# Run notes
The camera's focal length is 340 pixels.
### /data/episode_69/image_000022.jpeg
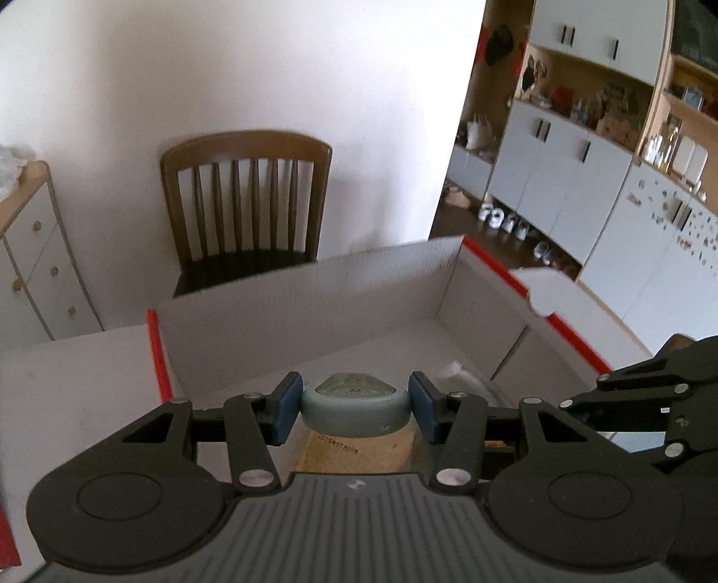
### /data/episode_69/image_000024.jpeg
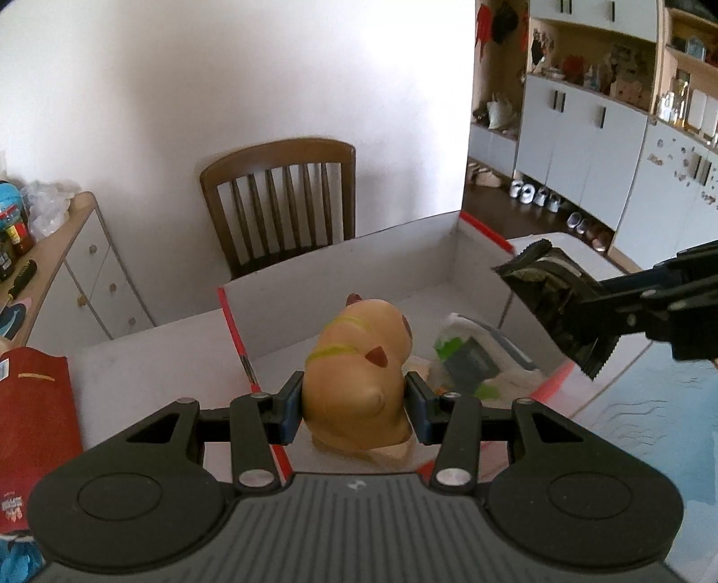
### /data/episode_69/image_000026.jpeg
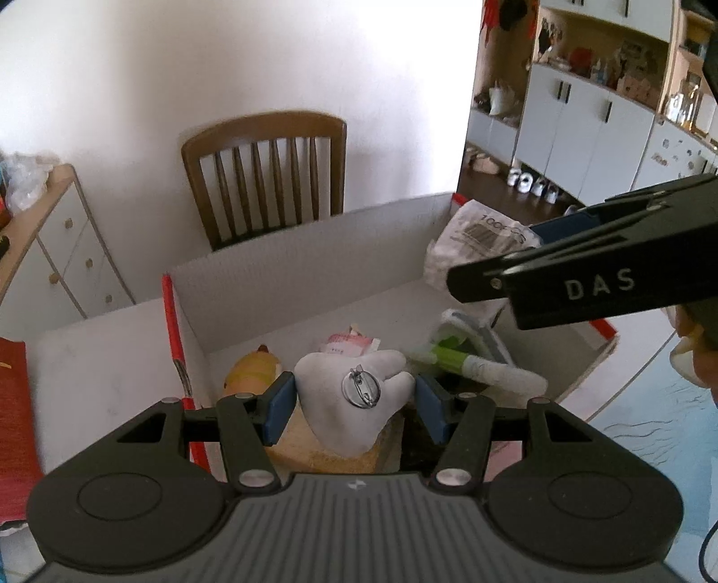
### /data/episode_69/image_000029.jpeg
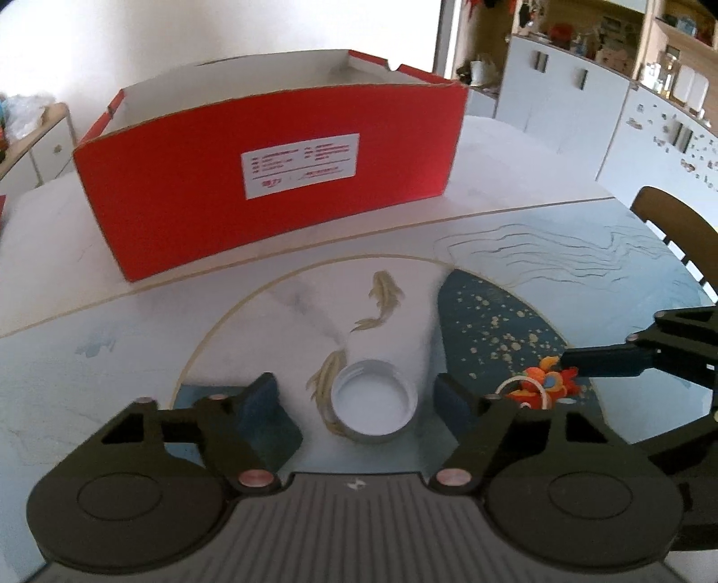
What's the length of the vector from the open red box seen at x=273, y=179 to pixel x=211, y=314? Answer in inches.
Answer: 4 inches
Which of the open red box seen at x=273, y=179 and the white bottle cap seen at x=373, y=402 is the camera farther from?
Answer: the open red box
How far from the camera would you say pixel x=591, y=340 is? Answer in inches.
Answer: 8 inches
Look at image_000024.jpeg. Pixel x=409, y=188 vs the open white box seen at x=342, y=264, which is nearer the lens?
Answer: the open white box seen at x=342, y=264
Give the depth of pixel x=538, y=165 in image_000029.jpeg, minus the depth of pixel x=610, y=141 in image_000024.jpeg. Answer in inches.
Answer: -40 inches
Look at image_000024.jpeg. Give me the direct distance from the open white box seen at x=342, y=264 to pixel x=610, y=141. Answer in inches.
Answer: 82 inches
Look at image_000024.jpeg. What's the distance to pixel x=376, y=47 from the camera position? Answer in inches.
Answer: 31 inches
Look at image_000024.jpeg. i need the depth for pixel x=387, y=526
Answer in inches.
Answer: 2 inches
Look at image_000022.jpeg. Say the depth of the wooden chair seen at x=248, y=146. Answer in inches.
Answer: 30 inches
